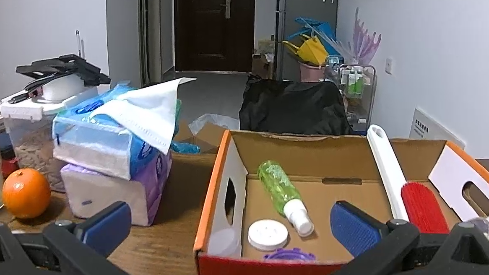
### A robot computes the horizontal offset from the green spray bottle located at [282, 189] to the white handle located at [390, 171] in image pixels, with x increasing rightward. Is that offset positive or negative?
positive

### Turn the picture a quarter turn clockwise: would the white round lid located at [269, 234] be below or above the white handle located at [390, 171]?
above

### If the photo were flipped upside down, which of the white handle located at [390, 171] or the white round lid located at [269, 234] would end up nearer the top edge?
the white round lid

